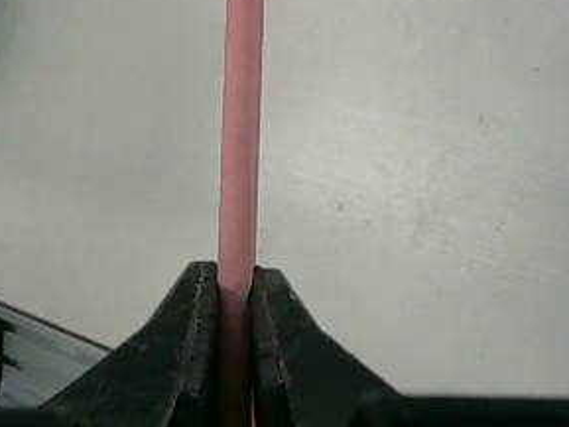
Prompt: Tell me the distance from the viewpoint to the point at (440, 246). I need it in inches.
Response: 17.0 in

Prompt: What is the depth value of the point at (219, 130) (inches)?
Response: 18.3 in

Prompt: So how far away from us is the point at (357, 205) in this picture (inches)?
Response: 17.5 in

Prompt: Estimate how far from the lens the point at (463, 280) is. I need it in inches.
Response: 17.0 in

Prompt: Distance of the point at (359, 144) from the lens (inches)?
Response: 17.0 in

